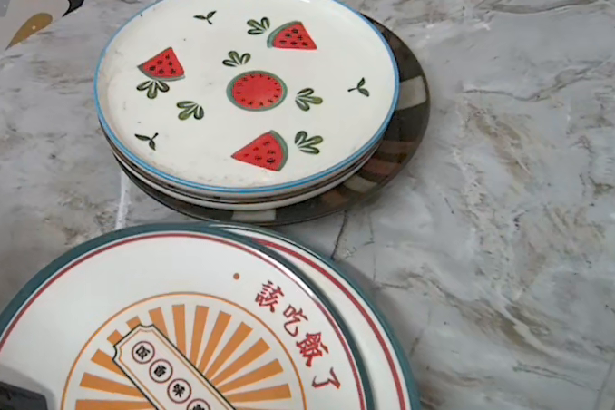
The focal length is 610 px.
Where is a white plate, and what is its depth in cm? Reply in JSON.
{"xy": [245, 75], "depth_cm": 43.0}
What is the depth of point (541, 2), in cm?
50.9
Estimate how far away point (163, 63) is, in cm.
44.3
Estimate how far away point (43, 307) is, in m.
0.305
